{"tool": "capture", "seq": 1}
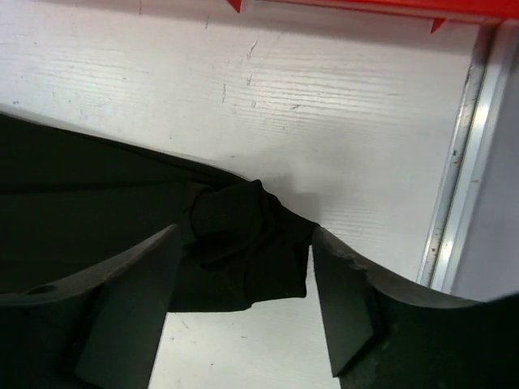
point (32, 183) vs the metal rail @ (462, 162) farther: point (32, 183)
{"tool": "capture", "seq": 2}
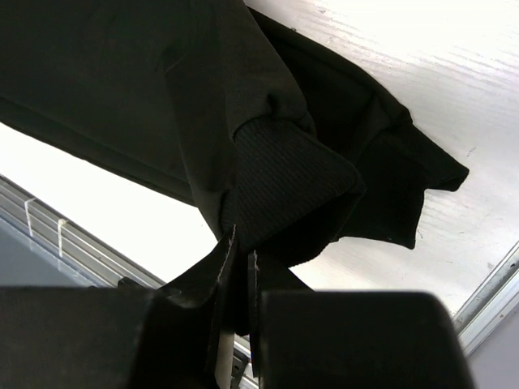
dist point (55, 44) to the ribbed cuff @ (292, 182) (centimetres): 29.8
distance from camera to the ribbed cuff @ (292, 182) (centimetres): 13.3
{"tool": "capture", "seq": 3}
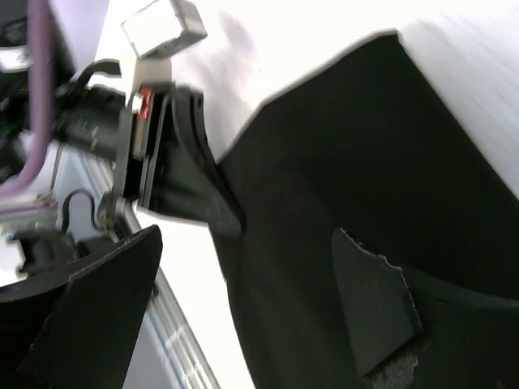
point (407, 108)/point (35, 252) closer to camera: point (407, 108)
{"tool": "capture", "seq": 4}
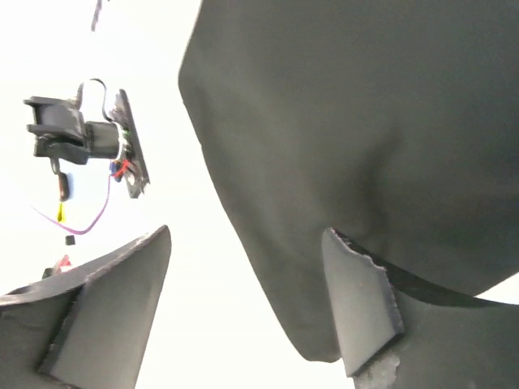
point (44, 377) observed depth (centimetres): 6.5
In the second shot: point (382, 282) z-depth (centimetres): 25.9
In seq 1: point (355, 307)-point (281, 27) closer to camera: point (355, 307)
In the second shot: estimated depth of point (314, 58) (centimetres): 21.4
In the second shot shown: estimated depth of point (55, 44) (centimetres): 29.6
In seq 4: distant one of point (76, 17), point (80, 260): point (80, 260)
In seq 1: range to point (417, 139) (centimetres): 25.1
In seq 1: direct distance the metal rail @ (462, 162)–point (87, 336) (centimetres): 27.8
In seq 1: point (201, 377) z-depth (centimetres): 35.6
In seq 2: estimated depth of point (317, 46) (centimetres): 21.2
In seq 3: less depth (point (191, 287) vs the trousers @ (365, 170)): trousers @ (365, 170)
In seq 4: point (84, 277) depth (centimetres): 8.5
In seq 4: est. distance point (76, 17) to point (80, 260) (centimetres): 59.8
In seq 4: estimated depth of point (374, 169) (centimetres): 20.9
